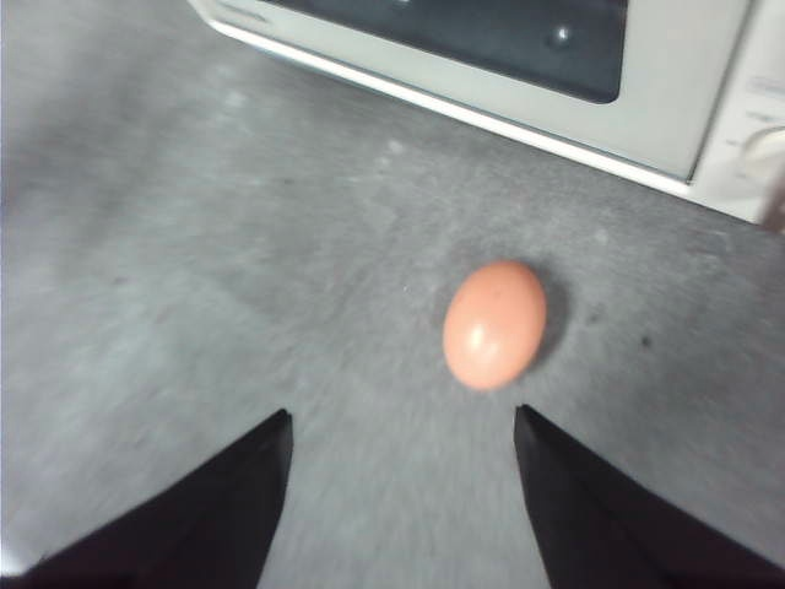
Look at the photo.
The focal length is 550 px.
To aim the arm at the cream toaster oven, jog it 9.2 cm right and 6.4 cm up.
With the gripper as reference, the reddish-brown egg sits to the right.
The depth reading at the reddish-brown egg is 23.6 cm.
